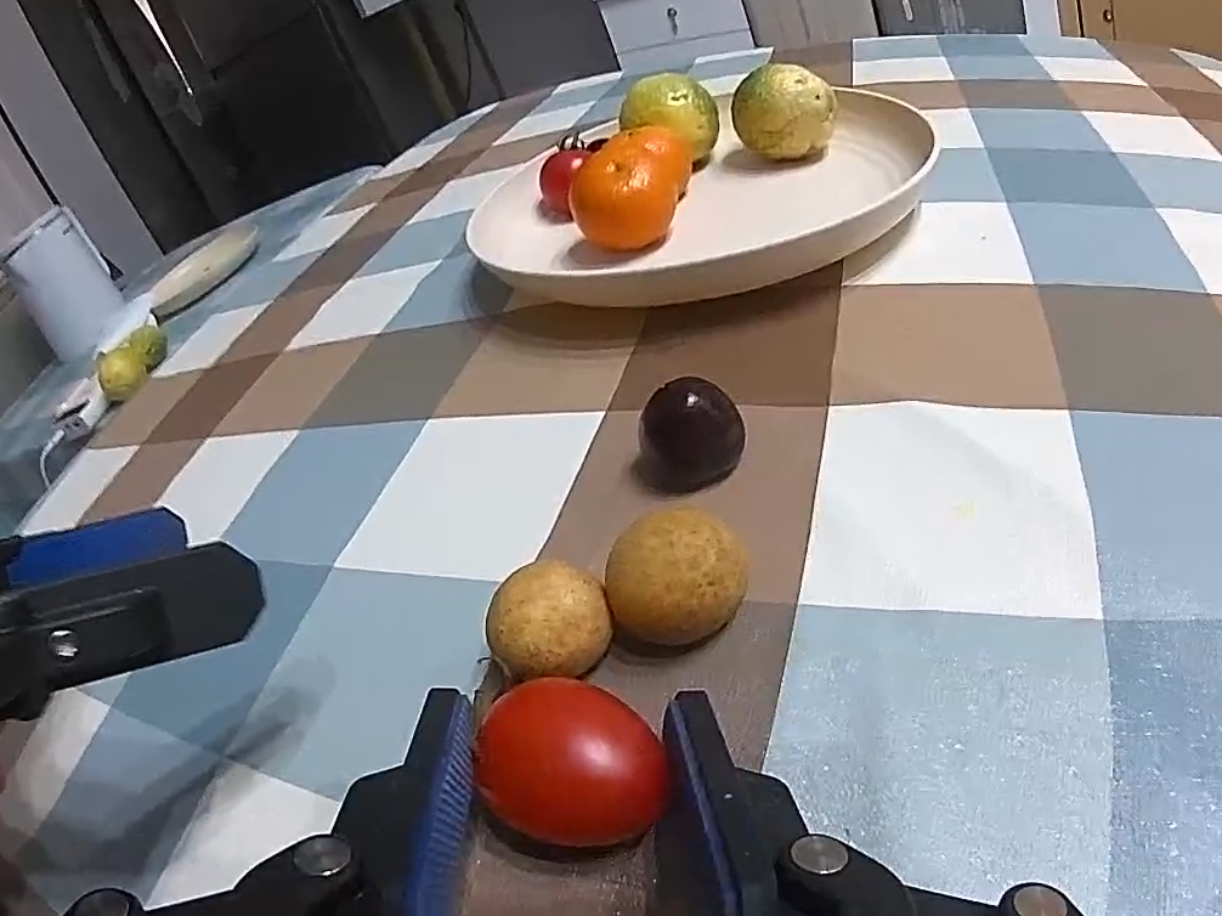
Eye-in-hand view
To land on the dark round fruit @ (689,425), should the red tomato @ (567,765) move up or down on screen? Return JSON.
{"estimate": "up"}

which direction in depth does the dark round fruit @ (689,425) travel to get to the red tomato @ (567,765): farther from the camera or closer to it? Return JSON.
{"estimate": "closer"}

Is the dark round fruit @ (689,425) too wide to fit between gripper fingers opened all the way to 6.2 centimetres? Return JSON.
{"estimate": false}

